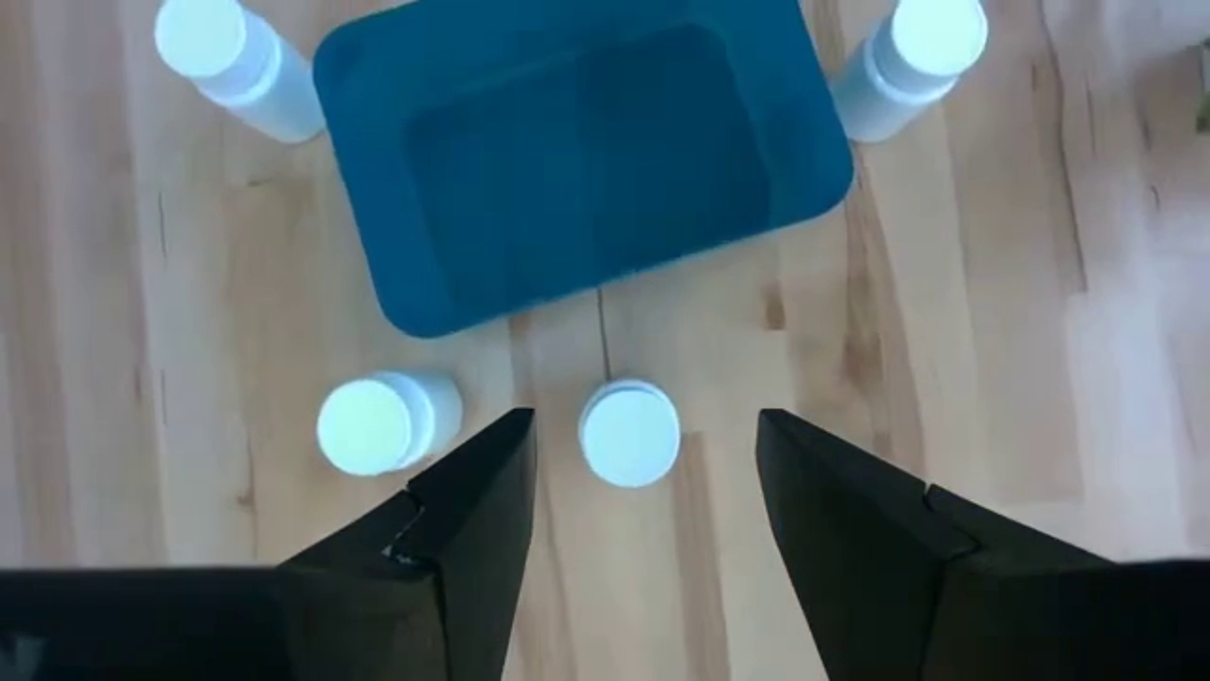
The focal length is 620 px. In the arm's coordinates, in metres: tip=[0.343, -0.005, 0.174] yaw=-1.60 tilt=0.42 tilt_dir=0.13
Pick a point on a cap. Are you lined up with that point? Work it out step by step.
Cap: at (628, 419)
Going straight down, the gripper lands at: (652, 407)
Error right in the image: about -0.009 m
Error up in the image: about -0.004 m
Image right, in the arm's axes = (cos(yaw), sin(yaw)) = (cos(-1.60), sin(-1.60)) = (-0.029, -1.000)
Image up, in the arm's axes = (-sin(yaw), cos(yaw)) = (1.000, -0.029)
Move = error right * image right + error up * image up = -0.009 * (-0.029, -1.000) + (-0.004) * (1.000, -0.029) = (-0.004, 0.009) m
Target = tip + move = (0.343, -0.005) + (-0.004, 0.009) = (0.339, 0.004) m
Distance to move = sqrt((-0.004)^2 + 0.009^2) = 0.010 m
Lined up (within 0.02 m)? 0.010 < 0.02, so yes
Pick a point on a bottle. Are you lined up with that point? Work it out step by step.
Bottle: at (910, 63)
Going straight down, the gripper lands at: (652, 407)
Error right in the image: about 0.094 m
Error up in the image: about 0.127 m
Image right, in the arm's axes = (cos(yaw), sin(yaw)) = (cos(-1.60), sin(-1.60)) = (-0.029, -1.000)
Image up, in the arm's axes = (-sin(yaw), cos(yaw)) = (1.000, -0.029)
Move = error right * image right + error up * image up = 0.094 * (-0.029, -1.000) + 0.127 * (1.000, -0.029) = (0.124, -0.098) m
Target = tip + move = (0.343, -0.005) + (0.124, -0.098) = (0.467, -0.103) m
Distance to move = sqrt(0.124^2 + (-0.098)^2) = 0.158 m
Lined up (within 0.02 m)? 0.158 >= 0.02, so no
